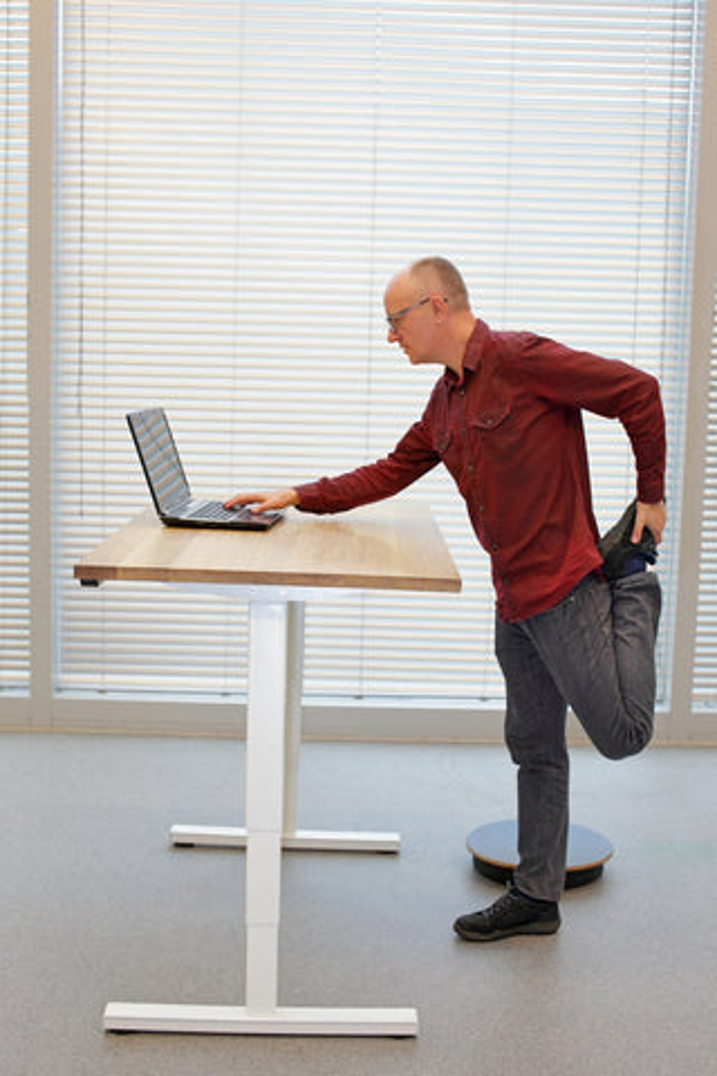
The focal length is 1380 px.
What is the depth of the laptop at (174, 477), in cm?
286.1
